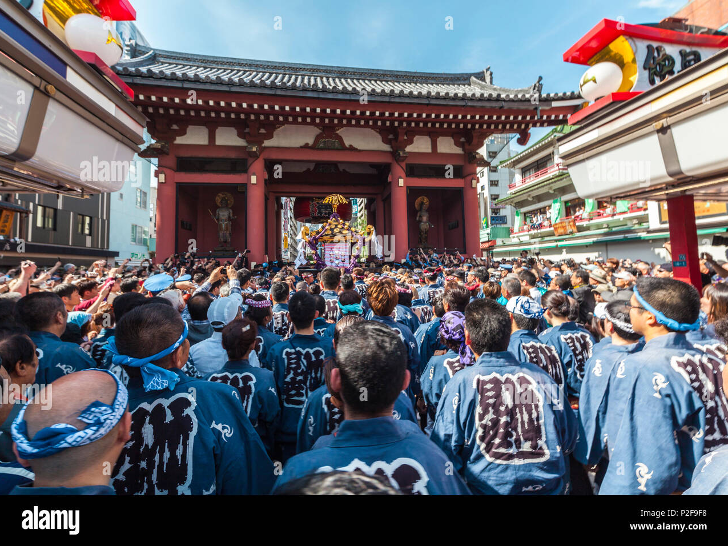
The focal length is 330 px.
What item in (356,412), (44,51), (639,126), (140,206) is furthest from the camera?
(140,206)

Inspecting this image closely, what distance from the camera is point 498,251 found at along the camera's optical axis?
29.8m

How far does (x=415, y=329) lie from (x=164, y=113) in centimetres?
953

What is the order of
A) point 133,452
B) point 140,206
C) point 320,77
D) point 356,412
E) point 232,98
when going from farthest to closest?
point 140,206 → point 320,77 → point 232,98 → point 133,452 → point 356,412

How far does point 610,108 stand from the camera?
3.63 meters

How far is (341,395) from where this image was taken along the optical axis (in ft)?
4.08

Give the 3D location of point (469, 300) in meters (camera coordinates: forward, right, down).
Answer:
(3.15, 1.01, 0.26)

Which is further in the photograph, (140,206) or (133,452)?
(140,206)

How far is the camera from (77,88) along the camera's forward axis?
2.67 metres

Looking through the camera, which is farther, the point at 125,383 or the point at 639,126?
the point at 639,126

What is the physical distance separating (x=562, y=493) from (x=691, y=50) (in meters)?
5.09

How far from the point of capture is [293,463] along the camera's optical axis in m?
1.10

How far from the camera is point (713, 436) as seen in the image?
1608 millimetres

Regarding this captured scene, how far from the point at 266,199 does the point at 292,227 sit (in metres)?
25.5

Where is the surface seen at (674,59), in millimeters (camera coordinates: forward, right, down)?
(3770, 3563, -2452)

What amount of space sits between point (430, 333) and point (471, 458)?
184 centimetres

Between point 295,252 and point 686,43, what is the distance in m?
42.1

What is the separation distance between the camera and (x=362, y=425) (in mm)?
1129

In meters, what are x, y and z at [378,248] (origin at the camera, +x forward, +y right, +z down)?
(12.55, 0.57, -0.93)

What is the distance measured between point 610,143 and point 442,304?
8.59 ft

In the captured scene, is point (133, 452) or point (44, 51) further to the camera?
point (44, 51)

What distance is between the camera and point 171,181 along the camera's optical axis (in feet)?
32.3

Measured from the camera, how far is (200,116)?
9472 mm
